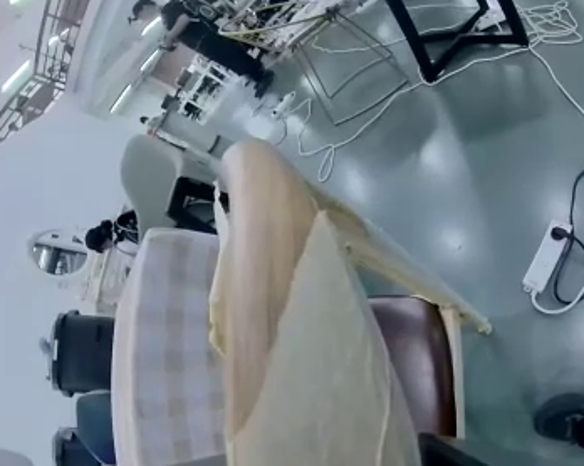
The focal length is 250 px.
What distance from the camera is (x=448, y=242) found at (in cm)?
68.0

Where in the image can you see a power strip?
[547, 264]

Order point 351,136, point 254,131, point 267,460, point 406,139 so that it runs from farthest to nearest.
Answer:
point 254,131 → point 351,136 → point 406,139 → point 267,460

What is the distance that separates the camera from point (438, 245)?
70.2 cm

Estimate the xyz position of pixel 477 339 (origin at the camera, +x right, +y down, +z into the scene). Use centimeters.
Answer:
(47.0, 25.4, 49.1)

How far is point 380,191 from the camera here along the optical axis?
987 mm

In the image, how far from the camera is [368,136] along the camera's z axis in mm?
1190

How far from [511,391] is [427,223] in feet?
1.883

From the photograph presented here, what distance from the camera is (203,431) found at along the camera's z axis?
35.6cm

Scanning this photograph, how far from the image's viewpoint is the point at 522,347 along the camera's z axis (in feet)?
1.292

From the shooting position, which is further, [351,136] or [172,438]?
[351,136]

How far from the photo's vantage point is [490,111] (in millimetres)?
749

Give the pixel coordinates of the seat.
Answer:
(411, 356)

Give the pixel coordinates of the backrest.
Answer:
[296,381]

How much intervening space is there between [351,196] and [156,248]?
2.671 ft

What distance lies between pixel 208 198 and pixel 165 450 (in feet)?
1.863

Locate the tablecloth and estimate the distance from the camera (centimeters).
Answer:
(172, 349), 40.7 centimeters

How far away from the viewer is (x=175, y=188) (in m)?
0.650

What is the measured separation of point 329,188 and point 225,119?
9.826ft

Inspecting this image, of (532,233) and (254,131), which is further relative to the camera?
(254,131)

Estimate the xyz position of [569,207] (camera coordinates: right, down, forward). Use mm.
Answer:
(701, -137, 437)
